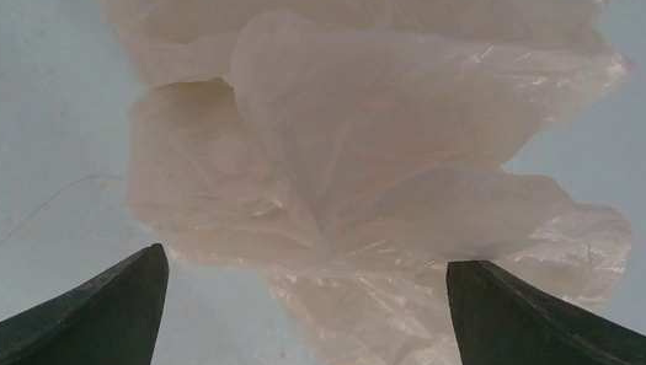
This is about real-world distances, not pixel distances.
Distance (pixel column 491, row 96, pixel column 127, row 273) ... 10.3 cm
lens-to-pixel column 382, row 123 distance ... 14.0 cm
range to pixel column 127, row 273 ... 11.9 cm
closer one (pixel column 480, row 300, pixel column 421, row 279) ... pixel column 480, row 300
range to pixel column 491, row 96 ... 14.5 cm
